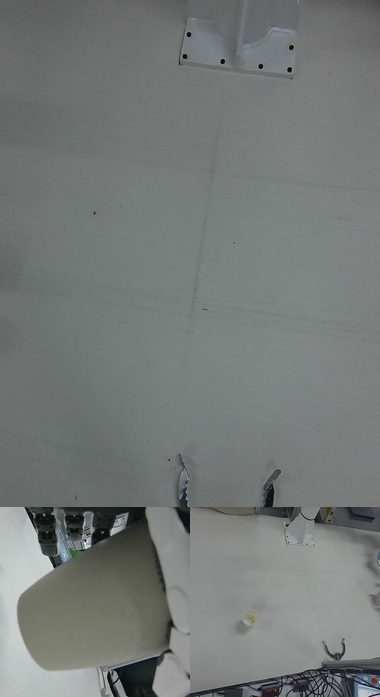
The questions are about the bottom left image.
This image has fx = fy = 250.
Q: Please work out how wide the cup located at (99, 619) is. In centimeters, please. Format: JSON
A: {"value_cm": 7.1}
Q: Work out how far the cup located at (99, 619) is from the camera's viewpoint. In centimeters, please. Format: JSON
A: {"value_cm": 11.0}
